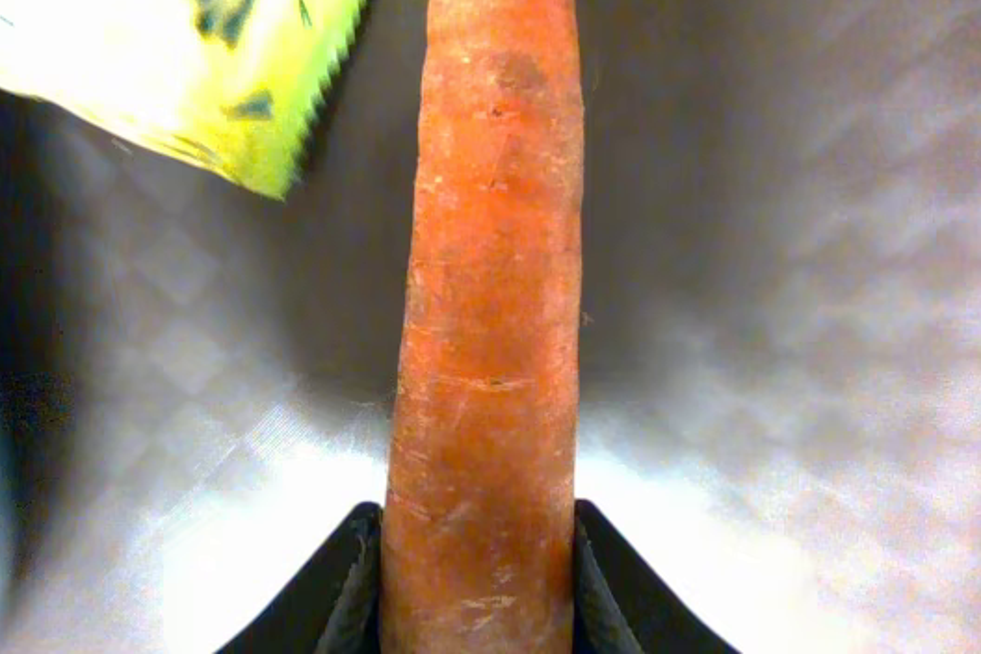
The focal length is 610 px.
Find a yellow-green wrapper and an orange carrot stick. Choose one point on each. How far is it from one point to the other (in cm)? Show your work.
Yellow-green wrapper: at (184, 60), depth ≈ 9.8 cm
Orange carrot stick: at (489, 264), depth ≈ 8.0 cm
Difference in the image plane ≈ 6.1 cm
Depth difference = 9.8 − 8.0 = 1.8 cm
Straight-line distance = √(difference in the image plane² + depth difference²) = √(6.1² + 1.8²) = 6.4 cm
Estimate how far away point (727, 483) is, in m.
0.117
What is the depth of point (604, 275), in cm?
11.0
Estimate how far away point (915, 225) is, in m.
0.106
